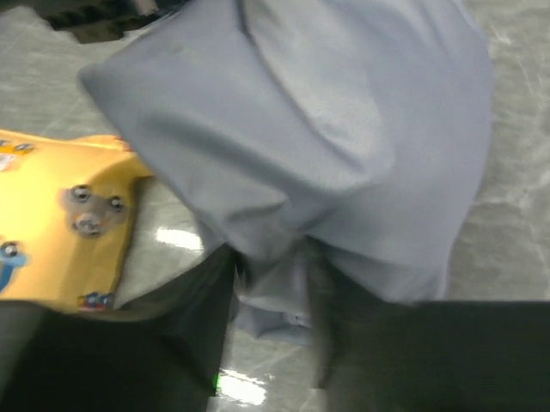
more remote of the surface at column 20, row 92 and the pillowcase located at column 326, row 130 ... the surface at column 20, row 92
depth at the surface at column 18, row 116 ... 56cm
estimated 3D distance, the surface at column 31, row 105 to the pillowcase located at column 326, row 130 ... 65cm
the surface at column 477, row 13 z distance from camera ... 48cm
